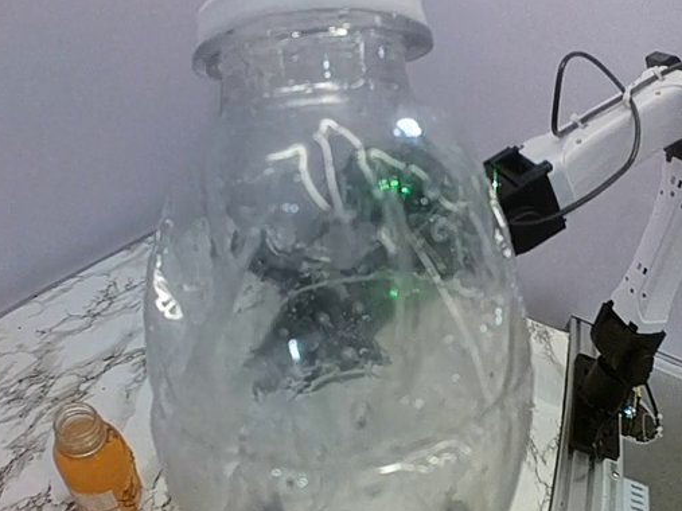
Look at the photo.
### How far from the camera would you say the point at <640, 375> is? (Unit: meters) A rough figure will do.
That's 0.44 m.

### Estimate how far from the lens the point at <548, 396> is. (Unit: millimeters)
I'd say 528 mm.

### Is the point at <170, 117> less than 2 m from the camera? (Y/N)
Y

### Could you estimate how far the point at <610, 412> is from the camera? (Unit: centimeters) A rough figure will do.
Roughly 48 cm from the viewpoint.

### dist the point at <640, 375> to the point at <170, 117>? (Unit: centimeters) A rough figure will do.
About 81 cm apart.

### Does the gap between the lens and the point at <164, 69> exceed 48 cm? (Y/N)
Y

